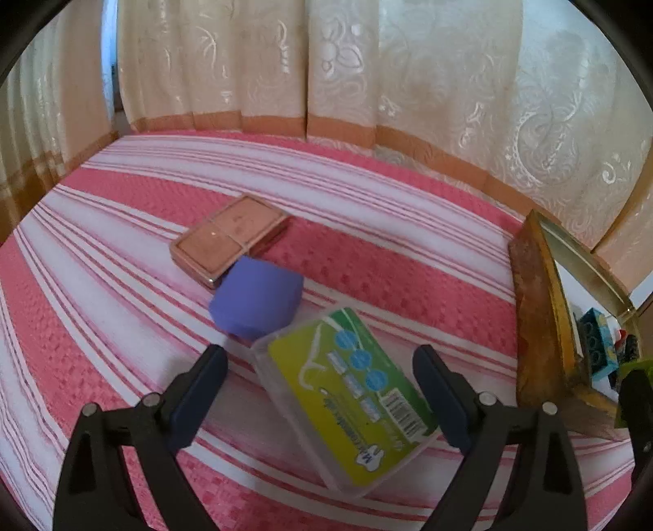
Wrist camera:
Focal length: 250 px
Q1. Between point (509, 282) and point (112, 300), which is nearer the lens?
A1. Pretty sure it's point (112, 300).

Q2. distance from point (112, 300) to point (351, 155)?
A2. Best guess: 29.0 cm.

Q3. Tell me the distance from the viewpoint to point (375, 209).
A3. It's 21.2 cm away.

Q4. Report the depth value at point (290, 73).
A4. Estimated at 21.9 cm.

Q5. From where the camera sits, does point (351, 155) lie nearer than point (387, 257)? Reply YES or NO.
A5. NO

